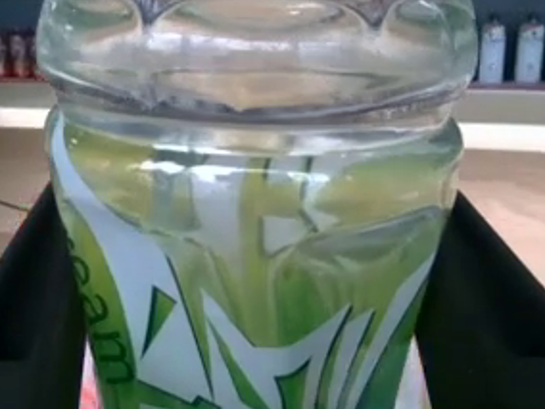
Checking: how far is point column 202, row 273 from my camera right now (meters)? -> 0.083 metres.
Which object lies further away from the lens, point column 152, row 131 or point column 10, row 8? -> Point column 10, row 8.
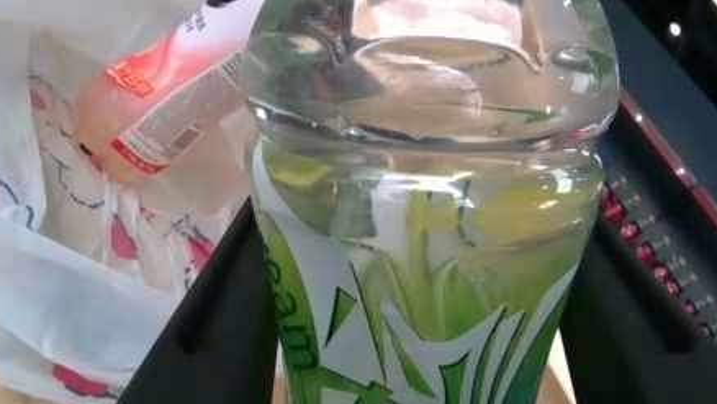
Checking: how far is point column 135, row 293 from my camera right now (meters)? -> 0.233 metres.
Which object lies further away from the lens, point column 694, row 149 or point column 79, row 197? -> Point column 694, row 149.
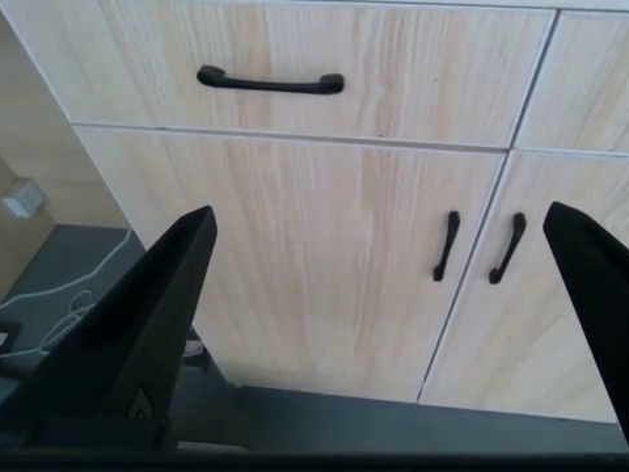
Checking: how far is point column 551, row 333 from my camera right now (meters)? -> 0.750 metres.
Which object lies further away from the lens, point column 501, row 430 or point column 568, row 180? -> Point column 501, row 430.
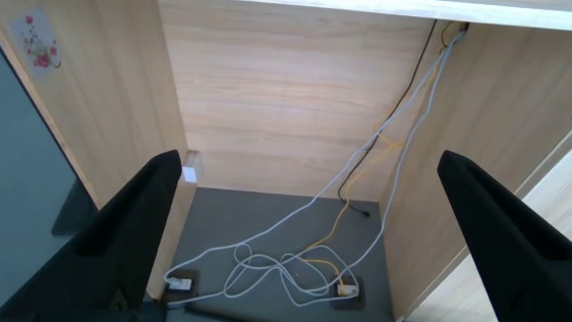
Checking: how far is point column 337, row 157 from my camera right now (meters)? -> 1.202 metres.
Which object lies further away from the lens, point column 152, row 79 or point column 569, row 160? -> Point column 152, row 79.
